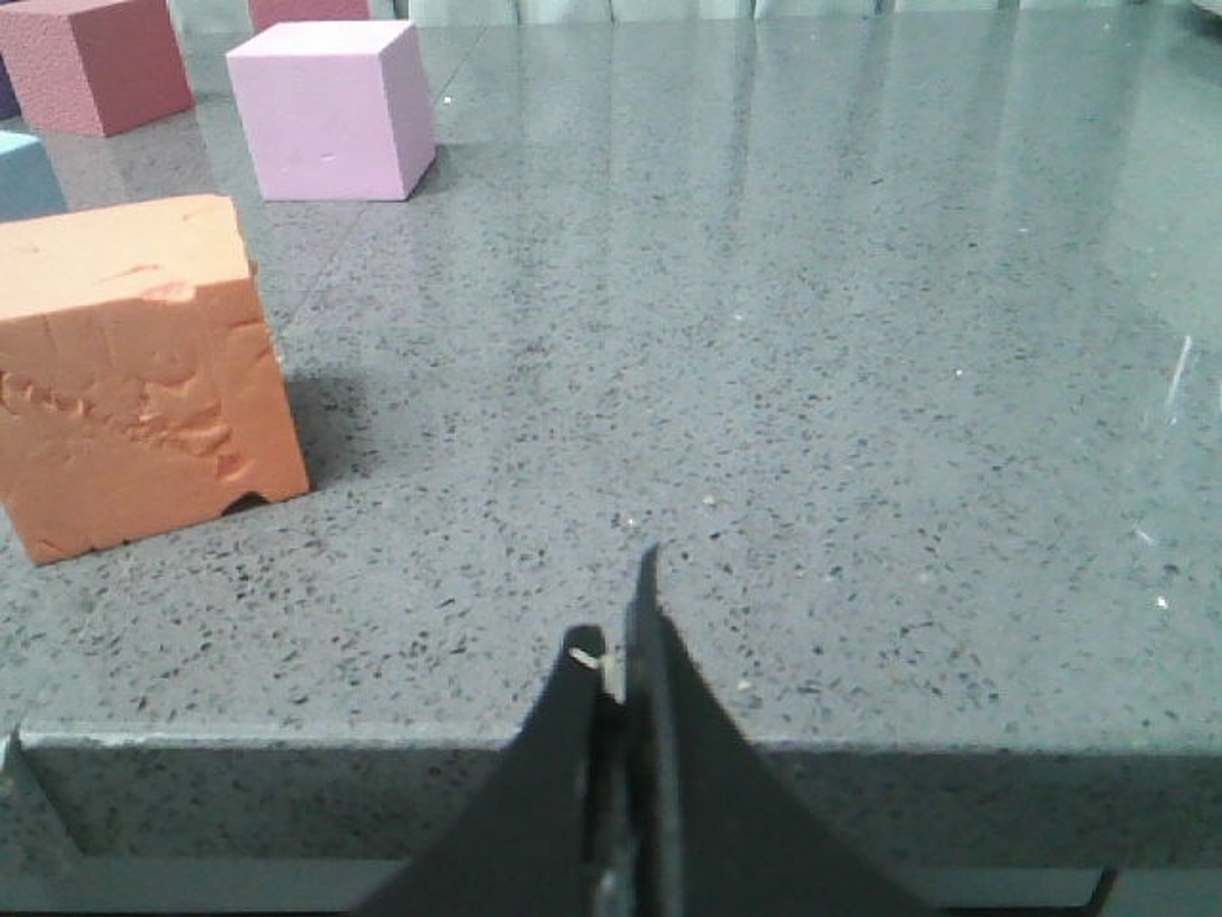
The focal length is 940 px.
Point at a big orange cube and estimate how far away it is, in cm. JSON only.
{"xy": [146, 419], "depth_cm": 20.7}
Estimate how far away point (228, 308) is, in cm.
20.2
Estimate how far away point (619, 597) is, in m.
0.201
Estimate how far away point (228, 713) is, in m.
0.180
